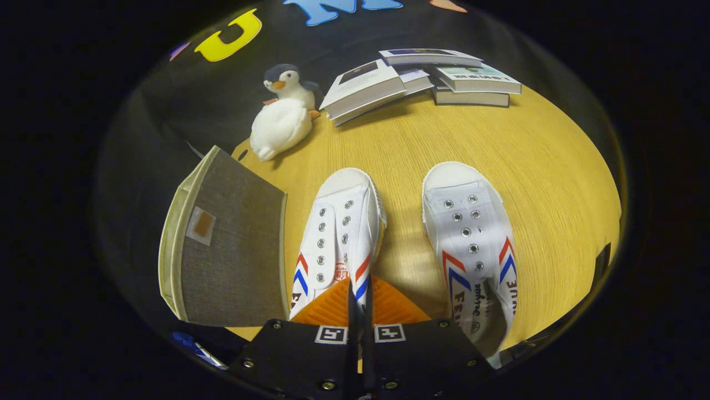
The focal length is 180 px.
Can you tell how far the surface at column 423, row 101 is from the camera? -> It's about 12.3 in away.
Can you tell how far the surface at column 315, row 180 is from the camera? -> It's about 12.9 in away.
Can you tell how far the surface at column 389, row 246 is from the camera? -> It's about 8.6 in away.
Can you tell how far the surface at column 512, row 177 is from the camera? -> It's about 7.3 in away.
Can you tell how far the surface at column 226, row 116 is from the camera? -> It's about 23.1 in away.
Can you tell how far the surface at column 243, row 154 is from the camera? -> It's about 23.2 in away.
